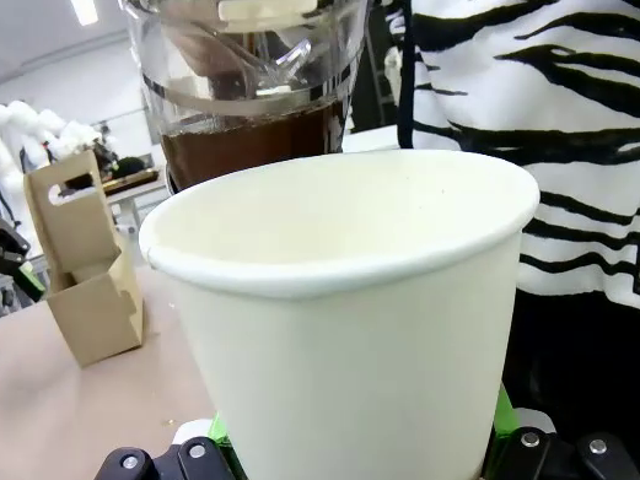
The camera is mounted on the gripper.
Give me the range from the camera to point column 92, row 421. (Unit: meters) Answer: 0.348 m.
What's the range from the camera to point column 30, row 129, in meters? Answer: 1.798 m.
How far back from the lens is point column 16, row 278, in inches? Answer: 15.6 in.
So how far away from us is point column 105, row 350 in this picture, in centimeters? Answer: 45.5 cm.
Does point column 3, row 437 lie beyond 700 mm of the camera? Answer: Nope.
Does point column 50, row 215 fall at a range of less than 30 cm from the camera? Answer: Nope.
